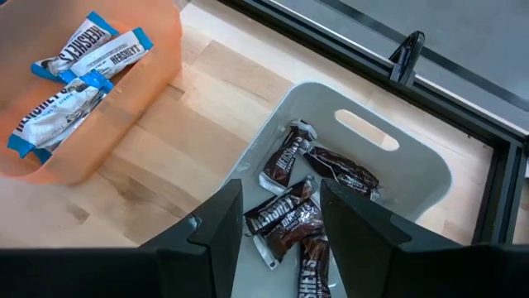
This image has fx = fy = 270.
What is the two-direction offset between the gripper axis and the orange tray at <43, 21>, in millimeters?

left by 216 millimeters, then up by 78 millimeters

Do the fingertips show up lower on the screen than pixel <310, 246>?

no

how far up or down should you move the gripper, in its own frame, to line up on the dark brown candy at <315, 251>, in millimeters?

down by 107 millimeters

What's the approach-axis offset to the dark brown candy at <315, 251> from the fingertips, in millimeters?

around 87 millimeters

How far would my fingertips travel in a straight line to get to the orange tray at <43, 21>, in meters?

around 0.291 meters

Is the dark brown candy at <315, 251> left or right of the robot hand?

right

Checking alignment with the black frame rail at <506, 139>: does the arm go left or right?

right

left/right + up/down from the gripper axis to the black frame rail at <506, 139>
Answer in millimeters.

right by 244 millimeters, then down by 35 millimeters

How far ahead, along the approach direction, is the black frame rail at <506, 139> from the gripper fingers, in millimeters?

around 169 millimeters

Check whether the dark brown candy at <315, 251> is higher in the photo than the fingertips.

no

